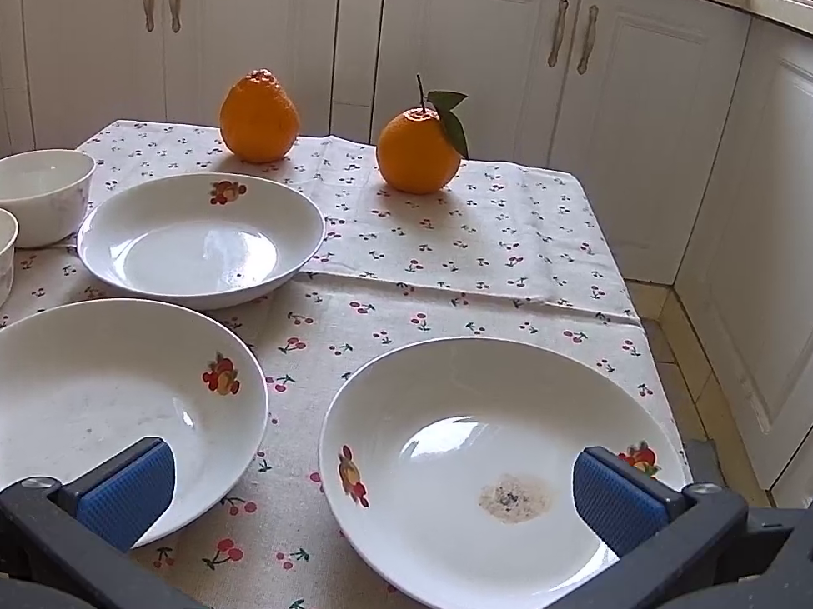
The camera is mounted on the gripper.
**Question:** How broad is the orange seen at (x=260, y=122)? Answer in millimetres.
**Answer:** 80 mm

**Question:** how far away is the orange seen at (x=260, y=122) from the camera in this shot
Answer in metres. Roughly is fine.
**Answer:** 0.60 m

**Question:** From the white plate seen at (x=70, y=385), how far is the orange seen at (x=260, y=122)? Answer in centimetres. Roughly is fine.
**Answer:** 36 cm

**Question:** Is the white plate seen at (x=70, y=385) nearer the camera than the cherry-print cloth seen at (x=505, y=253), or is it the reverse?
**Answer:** the white plate

